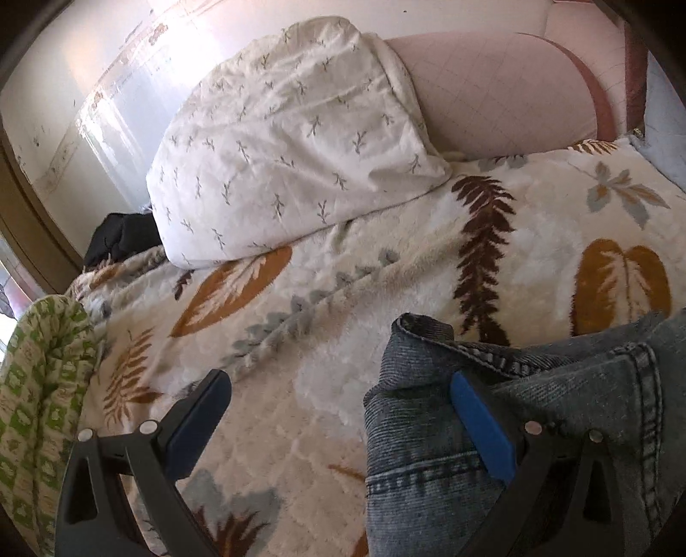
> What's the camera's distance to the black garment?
14.3 inches
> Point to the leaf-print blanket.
[343, 342]
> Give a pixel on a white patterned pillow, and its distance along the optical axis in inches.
[291, 141], 8.7 inches
